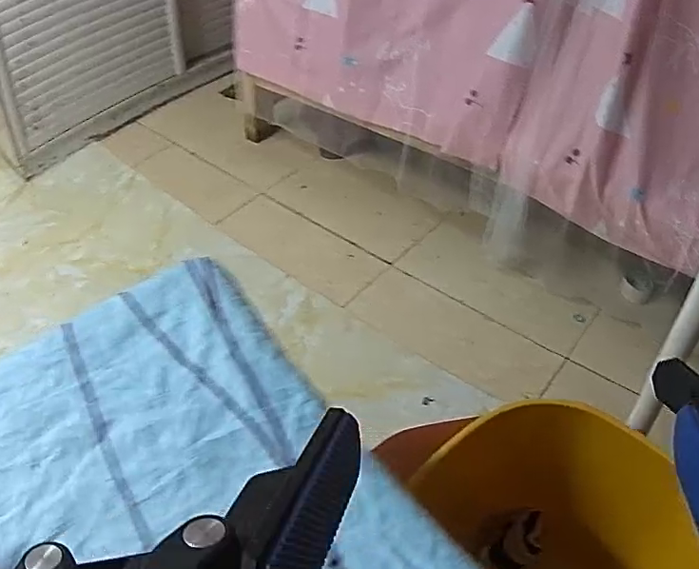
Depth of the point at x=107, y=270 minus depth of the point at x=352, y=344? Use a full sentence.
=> The additional distance from the camera to the point at x=107, y=270, beyond the point at x=352, y=344, is 0.21 m.
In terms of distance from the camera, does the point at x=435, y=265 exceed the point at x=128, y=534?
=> yes
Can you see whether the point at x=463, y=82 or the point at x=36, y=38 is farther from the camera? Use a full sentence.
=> Of the point at x=463, y=82 and the point at x=36, y=38, the one farther from the camera is the point at x=36, y=38.
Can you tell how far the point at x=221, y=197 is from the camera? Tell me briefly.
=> The point at x=221, y=197 is at a depth of 1.73 m.
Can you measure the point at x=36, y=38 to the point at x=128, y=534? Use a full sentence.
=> The point at x=128, y=534 lies at a distance from the point at x=36, y=38 of about 1.94 m.
